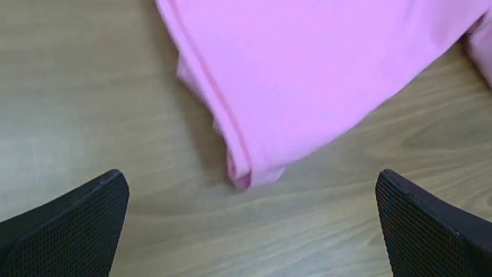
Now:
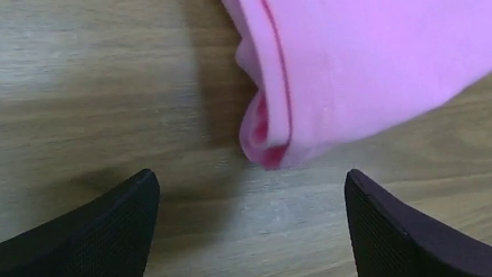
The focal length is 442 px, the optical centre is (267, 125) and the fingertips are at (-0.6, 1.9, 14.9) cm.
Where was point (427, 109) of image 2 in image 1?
[334, 137]
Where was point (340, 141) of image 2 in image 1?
[285, 164]
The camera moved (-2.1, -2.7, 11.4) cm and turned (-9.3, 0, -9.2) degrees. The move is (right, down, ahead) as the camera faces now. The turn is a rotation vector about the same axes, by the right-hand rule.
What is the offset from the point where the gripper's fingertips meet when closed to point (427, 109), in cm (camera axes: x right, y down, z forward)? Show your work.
Same point in image 1: (334, 137)
Lens distortion: small
Corrected for the turn = (334, 137) rotated by (9.3, 0, 9.2) degrees = (337, 76)
Disparity in x = 337 - 427 = -90 px
Pixels from centre = 337 - 267 = 70 px
Depth = (focal length * move right - pixels from centre * move ahead) / disparity = (442 * (-2.1) - 70 * 11.4) / (-90) = (-928.2 - 798) / (-90) = -1726.2 / (-90) = 19.2 cm
Right of the camera = (x - centre x) * depth / focal length = (427 - 267) * 19.2 / 442 = 7.0 cm
Down from the camera = (y - centre y) * depth / focal length = (109 - 125) * 19.2 / 442 = -0.7 cm
Offset = (right, down, depth) - fingertips = (7.0, -0.7, 19.2) - (-0.6, 1.9, 14.9) = (7.6, -2.6, 4.3) cm
Between the fingers? no
